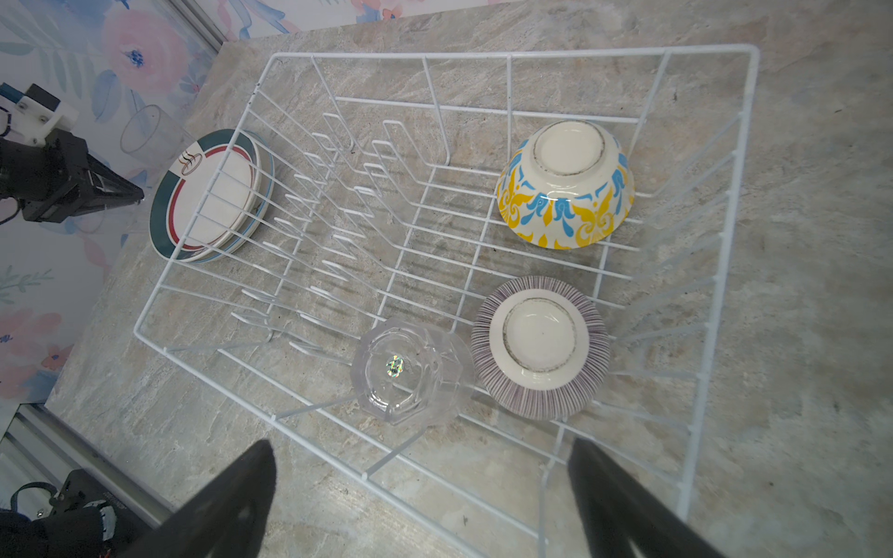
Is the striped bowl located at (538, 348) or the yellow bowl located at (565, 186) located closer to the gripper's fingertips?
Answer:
striped bowl
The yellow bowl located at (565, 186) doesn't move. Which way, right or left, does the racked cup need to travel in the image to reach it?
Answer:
right
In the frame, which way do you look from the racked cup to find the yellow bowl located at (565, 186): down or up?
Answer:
up
